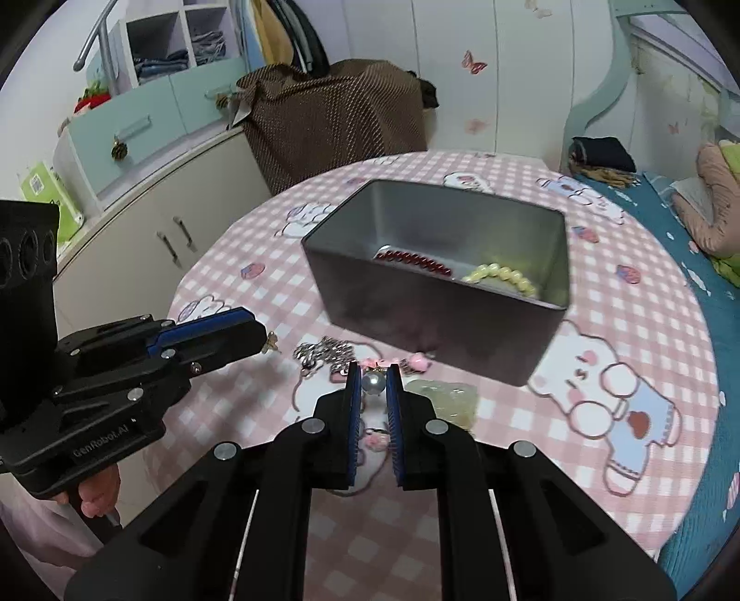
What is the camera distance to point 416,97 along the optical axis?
87.9 centimetres

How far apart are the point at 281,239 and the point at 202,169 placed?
660 mm

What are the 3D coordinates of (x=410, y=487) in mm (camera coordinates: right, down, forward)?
(11, 51, 66)

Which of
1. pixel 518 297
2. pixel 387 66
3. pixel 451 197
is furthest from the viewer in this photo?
pixel 387 66

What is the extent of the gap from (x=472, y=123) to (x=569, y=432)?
1511 millimetres

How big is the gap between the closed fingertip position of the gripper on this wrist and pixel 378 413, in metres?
0.035

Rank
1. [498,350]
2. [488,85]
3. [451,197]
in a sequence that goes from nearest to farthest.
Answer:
[498,350], [451,197], [488,85]

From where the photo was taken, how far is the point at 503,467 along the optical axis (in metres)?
0.064

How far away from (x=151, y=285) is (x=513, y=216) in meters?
0.804

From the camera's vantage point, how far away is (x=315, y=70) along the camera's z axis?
3.285 ft

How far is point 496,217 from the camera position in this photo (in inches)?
7.02

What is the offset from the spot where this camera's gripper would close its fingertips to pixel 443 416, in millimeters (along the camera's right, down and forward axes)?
(37, 23, 6)

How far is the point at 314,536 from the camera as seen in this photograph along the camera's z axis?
0.105 meters

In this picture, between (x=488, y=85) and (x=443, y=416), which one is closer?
(x=443, y=416)

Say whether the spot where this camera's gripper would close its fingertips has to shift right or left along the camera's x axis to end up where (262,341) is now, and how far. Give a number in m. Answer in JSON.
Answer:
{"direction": "left", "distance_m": 0.053}

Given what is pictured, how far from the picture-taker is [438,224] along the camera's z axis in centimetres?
20.8

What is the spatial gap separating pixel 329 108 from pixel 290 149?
0.732 ft

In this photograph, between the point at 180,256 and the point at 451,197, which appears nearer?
the point at 451,197

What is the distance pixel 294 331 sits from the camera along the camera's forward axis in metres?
0.202

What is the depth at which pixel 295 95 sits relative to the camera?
2.264ft

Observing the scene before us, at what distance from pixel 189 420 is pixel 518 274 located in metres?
0.262

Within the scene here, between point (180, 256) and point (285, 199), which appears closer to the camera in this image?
point (285, 199)

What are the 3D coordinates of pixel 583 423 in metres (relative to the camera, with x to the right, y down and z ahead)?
(0.123, 0.071, 0.119)

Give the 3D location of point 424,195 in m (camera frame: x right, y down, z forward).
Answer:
(0.040, -0.077, 0.196)

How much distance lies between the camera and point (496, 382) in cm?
15.1

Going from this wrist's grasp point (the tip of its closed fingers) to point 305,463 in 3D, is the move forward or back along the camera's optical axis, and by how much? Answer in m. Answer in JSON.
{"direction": "back", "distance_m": 0.064}

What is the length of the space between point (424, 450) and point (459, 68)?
5.062ft
